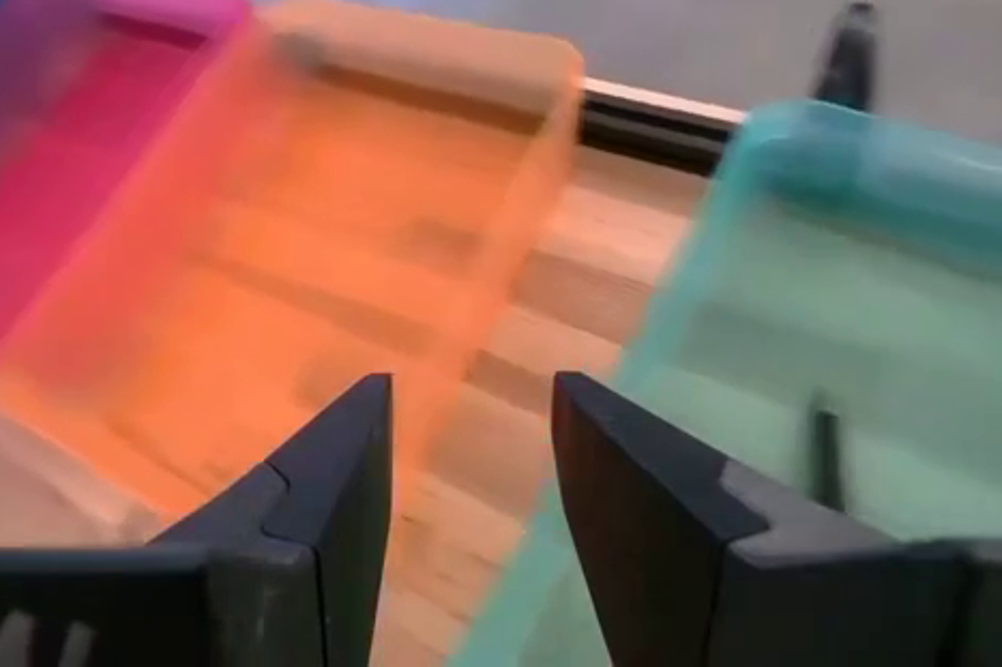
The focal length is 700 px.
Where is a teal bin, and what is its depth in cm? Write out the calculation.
Position in the image: (870, 299)
Edges: (843, 490), (931, 131)
Apparent size = sqrt((931 - 843)^2 + (490 - 131)^2) = 370 px
Actual size: about 14.0 cm
Depth = focal length * actual size / apparent size = 700 * 14.0 / 370 = 26.5 cm
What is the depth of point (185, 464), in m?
0.336
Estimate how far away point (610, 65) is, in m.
1.535
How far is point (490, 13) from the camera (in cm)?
170.6
